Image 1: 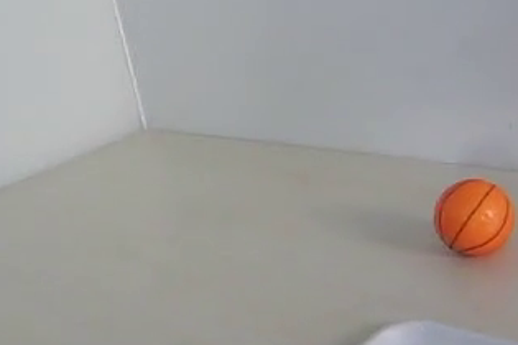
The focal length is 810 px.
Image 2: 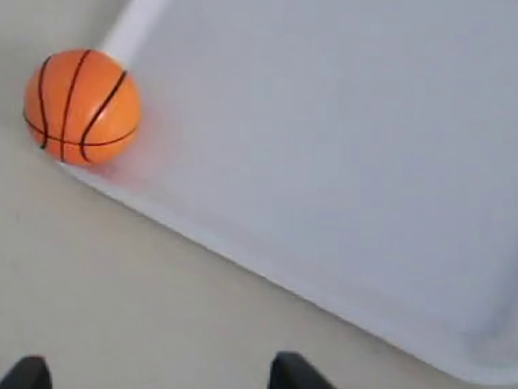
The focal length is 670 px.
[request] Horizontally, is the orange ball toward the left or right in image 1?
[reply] right
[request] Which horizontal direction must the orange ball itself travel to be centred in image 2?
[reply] right
